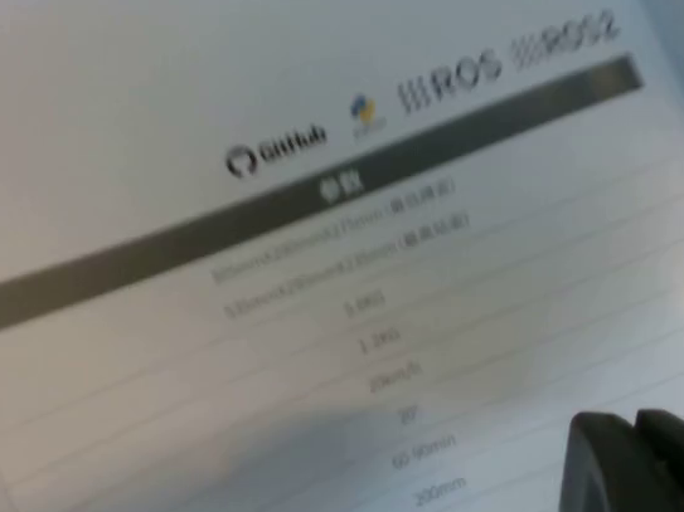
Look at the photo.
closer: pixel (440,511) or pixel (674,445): pixel (674,445)
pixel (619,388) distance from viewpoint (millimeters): 167
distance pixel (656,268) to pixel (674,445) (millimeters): 80
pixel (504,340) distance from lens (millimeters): 168
